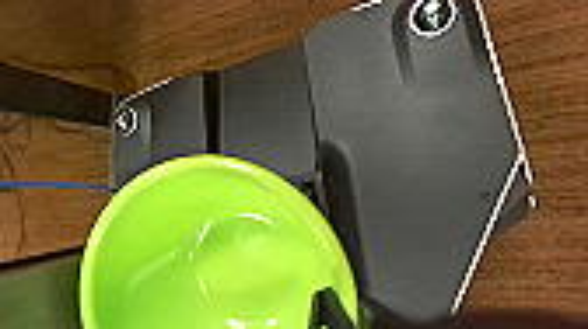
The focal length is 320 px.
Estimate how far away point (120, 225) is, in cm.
15.5
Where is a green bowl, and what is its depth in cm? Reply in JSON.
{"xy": [215, 250], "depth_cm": 17.0}
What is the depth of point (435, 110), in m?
0.39
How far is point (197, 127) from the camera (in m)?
0.54
